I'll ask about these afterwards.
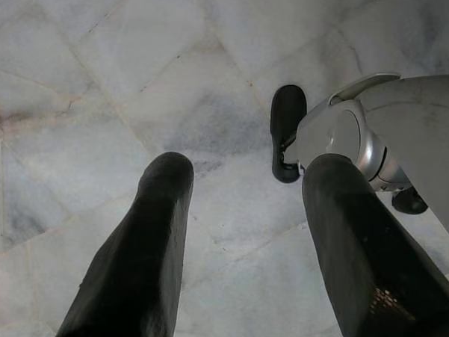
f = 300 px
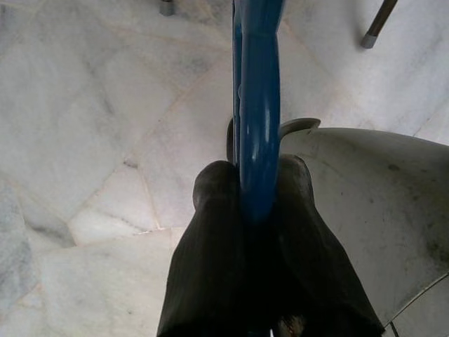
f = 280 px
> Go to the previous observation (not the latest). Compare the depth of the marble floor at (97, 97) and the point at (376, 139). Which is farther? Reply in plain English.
Between the marble floor at (97, 97) and the point at (376, 139), the one lying at greater depth is the marble floor at (97, 97).
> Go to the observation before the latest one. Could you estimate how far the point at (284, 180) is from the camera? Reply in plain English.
From the lens, the point at (284, 180) is about 23.2 in away.
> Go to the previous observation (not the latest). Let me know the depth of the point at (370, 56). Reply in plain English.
By my estimate, the point at (370, 56) is 21.8 in from the camera.
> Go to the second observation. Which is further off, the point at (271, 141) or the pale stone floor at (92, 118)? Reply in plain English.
Of the pair the point at (271, 141) and the pale stone floor at (92, 118), the one farther out is the pale stone floor at (92, 118).
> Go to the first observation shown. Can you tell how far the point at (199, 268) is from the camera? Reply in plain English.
The photo places the point at (199, 268) at a depth of 25.9 in.
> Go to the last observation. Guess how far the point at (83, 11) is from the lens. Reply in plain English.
The point at (83, 11) lies at roughly 21.1 in from the camera.
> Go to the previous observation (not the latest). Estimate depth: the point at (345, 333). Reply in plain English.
The distance from the camera to the point at (345, 333) is 3.1 in.
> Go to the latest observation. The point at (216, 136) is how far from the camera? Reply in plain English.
Along the camera's viewing axis, the point at (216, 136) is 22.5 in out.
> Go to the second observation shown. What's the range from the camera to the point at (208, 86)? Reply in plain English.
By my estimate, the point at (208, 86) is 21.9 in from the camera.
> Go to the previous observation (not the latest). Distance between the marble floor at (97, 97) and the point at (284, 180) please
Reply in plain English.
The distance from the marble floor at (97, 97) to the point at (284, 180) is 15.7 in.
